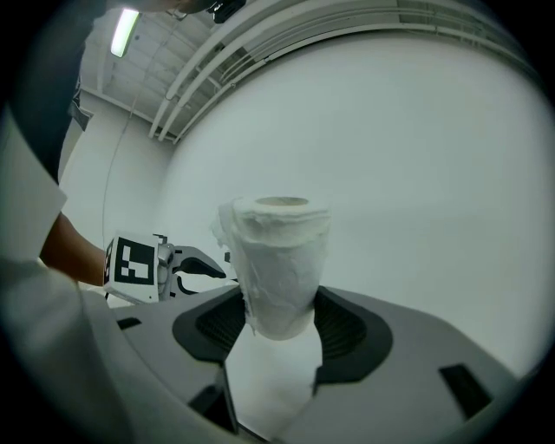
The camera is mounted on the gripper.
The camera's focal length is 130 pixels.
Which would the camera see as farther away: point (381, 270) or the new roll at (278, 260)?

point (381, 270)

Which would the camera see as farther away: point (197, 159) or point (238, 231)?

point (197, 159)

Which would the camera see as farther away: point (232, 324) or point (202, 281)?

point (202, 281)

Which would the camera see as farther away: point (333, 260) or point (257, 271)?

point (333, 260)

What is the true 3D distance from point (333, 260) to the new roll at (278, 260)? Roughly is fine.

24 centimetres

